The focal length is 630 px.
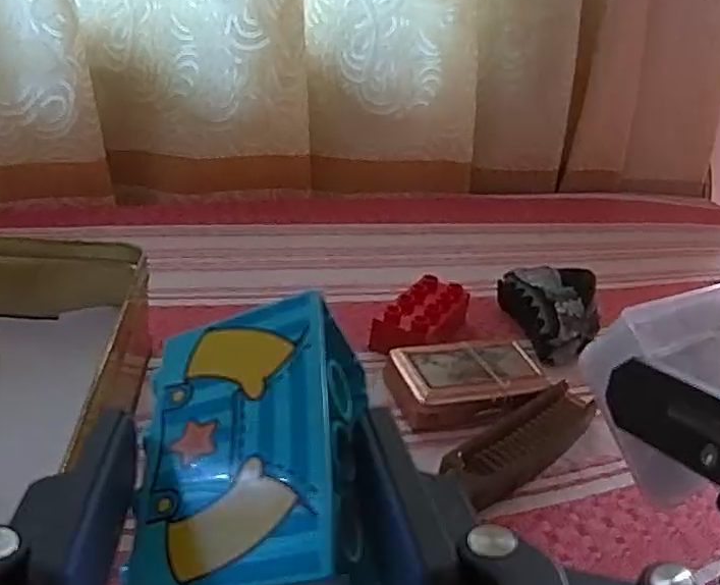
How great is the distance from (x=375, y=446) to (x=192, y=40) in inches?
15.71

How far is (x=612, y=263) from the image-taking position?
1.552ft

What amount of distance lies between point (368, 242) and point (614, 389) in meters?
0.316

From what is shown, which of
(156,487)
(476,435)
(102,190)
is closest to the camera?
(156,487)

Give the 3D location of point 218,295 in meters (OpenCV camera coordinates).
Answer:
(-0.083, 0.002, 0.360)

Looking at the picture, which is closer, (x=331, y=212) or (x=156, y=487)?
(x=156, y=487)

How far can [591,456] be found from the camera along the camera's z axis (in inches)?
10.50

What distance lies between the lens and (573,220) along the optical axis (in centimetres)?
54.9

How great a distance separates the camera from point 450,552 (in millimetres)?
80

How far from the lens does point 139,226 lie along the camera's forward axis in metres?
0.431

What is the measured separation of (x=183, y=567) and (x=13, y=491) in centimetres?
14.2

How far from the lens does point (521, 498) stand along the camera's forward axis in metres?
0.239

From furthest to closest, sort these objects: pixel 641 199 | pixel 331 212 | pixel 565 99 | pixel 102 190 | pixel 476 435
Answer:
pixel 641 199 > pixel 565 99 > pixel 331 212 > pixel 102 190 > pixel 476 435

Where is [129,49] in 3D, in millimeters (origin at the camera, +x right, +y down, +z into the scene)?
(-173, -189, 432)

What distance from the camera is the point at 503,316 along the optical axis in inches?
14.73

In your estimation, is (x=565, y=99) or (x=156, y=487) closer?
(x=156, y=487)

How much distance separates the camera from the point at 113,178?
0.474 meters

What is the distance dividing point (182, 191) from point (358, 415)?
40.8 centimetres

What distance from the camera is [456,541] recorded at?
83mm

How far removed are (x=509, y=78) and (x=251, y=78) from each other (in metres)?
0.242

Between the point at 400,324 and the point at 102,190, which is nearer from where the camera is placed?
the point at 400,324

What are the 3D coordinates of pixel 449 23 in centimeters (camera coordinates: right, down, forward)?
(7.9, -21.4, 46.9)

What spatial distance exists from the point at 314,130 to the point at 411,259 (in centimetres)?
14.9
